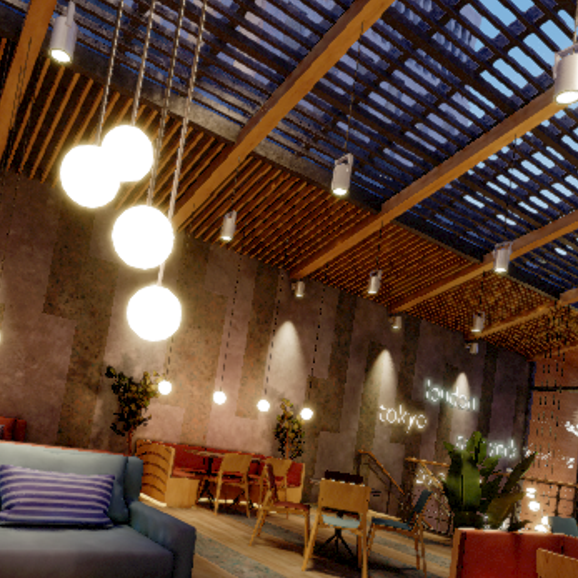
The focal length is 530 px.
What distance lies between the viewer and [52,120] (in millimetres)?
6871

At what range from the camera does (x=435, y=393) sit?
12.4m

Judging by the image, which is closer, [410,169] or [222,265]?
[410,169]

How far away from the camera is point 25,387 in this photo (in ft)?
22.7

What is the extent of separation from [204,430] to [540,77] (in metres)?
6.57

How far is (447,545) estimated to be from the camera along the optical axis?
747cm

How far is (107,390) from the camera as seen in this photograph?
7.63 metres

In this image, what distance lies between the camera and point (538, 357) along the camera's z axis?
1470 centimetres

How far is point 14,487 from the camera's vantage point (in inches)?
105

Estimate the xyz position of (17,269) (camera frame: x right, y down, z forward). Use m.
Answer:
(-3.77, -0.28, 7.11)

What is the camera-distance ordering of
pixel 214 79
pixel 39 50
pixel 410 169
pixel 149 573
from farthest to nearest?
pixel 410 169, pixel 214 79, pixel 39 50, pixel 149 573

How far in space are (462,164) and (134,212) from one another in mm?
6921

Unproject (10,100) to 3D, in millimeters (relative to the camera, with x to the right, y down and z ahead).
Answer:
(-3201, -2119, 6184)

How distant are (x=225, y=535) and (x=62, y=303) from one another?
4091 millimetres

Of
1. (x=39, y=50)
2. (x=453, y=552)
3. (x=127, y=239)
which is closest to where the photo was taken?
(x=127, y=239)

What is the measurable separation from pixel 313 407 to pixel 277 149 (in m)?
4.85

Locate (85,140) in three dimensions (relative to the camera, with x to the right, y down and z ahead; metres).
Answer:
(-2.72, -1.92, 7.21)

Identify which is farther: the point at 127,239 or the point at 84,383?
the point at 84,383

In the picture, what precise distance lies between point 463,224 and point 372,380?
3.54 m

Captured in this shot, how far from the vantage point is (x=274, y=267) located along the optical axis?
9967 millimetres

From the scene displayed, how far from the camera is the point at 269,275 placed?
9871 millimetres

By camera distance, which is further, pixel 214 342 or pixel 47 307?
pixel 214 342

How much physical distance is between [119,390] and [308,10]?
2153 cm
